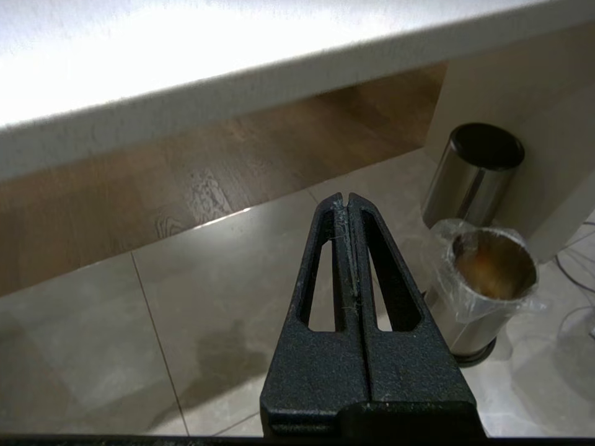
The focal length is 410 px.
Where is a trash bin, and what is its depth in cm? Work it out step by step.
Position in the image: (485, 152)
Edge pixels: (438, 167), (504, 193)
Size in pixels = √((504 - 438)² + (193 - 167)²) = 71 px
Real size ≈ 19.5 cm
Depth = focal length · real size / size in pixels = 410 · 19.5 / 71 = 112.6 cm
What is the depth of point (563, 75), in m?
1.00
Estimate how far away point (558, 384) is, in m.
1.01
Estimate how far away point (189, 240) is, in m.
1.26
